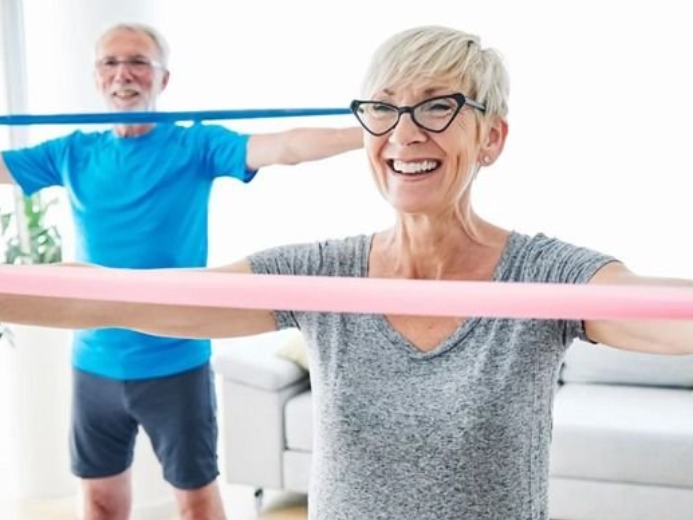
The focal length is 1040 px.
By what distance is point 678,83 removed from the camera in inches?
181

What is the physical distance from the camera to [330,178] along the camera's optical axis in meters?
5.37

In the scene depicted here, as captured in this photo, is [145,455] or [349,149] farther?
[145,455]

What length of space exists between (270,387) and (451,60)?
9.86ft

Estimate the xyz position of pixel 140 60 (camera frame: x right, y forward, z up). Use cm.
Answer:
(-53, 272, 51)

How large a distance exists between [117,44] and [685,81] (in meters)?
2.80

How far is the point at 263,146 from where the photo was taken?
8.35 feet

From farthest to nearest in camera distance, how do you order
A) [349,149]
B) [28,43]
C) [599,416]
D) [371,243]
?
[28,43] > [599,416] > [349,149] > [371,243]

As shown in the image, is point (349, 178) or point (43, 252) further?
point (349, 178)

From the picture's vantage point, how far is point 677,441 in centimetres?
353

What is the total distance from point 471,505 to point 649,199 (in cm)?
378

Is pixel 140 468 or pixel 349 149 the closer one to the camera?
pixel 349 149

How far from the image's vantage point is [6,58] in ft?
14.3

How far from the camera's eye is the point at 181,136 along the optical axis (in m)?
2.67

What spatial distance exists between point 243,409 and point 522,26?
2.19 metres

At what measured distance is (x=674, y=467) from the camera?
11.6ft

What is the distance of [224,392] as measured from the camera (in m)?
4.23

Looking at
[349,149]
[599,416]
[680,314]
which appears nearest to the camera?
[680,314]

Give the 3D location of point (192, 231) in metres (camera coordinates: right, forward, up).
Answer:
(-0.40, 2.70, 0.07)

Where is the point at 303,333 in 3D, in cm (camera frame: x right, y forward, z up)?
(-5, 133, -9)

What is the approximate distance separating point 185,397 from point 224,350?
5.58 ft

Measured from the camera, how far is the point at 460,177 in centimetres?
128

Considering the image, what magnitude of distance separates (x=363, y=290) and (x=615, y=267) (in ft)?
1.03
